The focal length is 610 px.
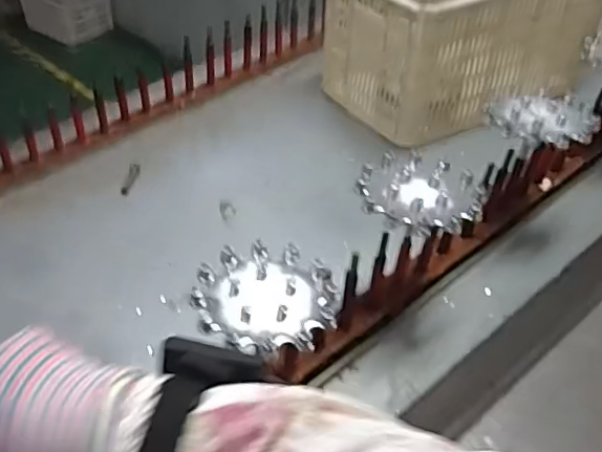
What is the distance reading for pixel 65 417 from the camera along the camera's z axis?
1.073 ft

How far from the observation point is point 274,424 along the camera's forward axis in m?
0.317

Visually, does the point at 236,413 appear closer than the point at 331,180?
Yes

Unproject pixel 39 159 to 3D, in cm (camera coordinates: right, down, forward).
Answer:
(-48.6, -12.2, 107.3)

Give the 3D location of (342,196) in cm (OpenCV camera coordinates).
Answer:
(6.1, -4.6, 104.0)

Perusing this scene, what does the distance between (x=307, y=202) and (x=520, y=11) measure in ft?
1.666

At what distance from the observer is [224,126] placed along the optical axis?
122.3cm

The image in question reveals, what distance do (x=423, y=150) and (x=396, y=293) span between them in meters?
0.410

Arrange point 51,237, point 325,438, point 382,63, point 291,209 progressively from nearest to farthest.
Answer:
1. point 325,438
2. point 51,237
3. point 291,209
4. point 382,63

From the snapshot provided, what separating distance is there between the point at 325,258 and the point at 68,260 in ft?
1.320

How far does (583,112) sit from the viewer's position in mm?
910

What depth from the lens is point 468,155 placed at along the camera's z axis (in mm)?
1154

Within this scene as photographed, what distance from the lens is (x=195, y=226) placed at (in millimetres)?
987

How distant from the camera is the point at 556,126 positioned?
893mm

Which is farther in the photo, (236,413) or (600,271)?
(600,271)

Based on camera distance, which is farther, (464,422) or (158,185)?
(158,185)

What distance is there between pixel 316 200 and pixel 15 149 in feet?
1.771

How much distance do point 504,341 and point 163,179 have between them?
1.988 ft

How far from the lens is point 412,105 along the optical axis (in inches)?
44.72

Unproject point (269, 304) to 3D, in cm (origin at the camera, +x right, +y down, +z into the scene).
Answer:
(-3.6, 8.2, 62.1)

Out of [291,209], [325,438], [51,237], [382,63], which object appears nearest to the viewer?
[325,438]

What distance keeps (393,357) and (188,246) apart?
1.169 feet

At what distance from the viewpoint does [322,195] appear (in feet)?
3.443
